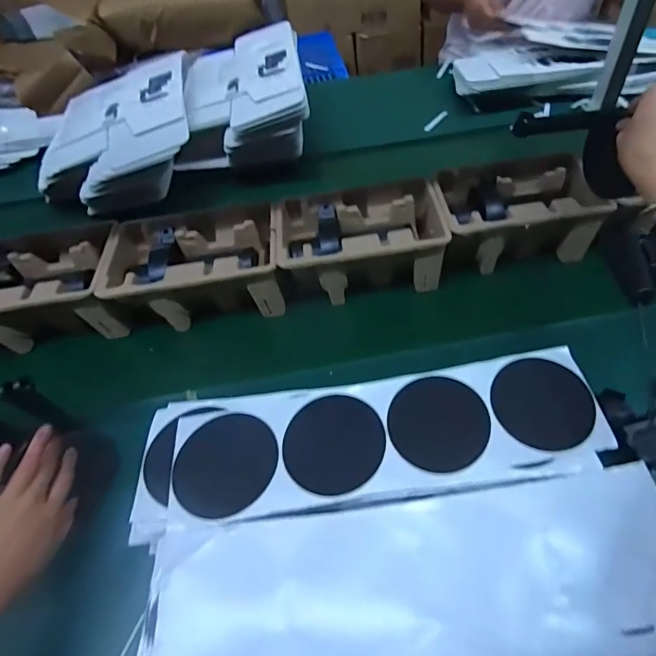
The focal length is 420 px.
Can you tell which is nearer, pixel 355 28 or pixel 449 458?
pixel 449 458

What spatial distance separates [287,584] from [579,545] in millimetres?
232

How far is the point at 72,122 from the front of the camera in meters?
0.91

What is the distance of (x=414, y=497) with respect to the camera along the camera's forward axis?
0.37m

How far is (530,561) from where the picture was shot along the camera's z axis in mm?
330

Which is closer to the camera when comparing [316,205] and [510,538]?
[510,538]

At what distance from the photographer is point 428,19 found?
1.56 meters

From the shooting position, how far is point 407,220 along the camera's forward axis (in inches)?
23.67

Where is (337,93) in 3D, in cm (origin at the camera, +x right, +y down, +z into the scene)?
(3.0, -56.0, 98.5)

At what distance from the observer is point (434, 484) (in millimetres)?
370

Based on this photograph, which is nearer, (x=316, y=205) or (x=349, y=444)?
(x=349, y=444)

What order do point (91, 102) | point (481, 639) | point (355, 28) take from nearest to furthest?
point (481, 639), point (91, 102), point (355, 28)

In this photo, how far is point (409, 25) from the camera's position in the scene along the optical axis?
154.2 cm

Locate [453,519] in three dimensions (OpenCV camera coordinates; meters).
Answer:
(0.109, 0.161, 0.357)

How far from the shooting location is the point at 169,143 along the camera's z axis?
75.7cm

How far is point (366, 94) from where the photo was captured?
0.99 metres

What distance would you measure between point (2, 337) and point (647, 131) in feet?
2.71

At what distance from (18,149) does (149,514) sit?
95.5 centimetres

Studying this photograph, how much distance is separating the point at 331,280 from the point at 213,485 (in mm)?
282

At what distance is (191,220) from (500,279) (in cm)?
48.2

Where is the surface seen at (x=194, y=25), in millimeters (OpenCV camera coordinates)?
(-463, -1092, 1542)

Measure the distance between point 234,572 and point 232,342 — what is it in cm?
37.6

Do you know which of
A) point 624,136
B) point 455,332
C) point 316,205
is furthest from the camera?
point 455,332
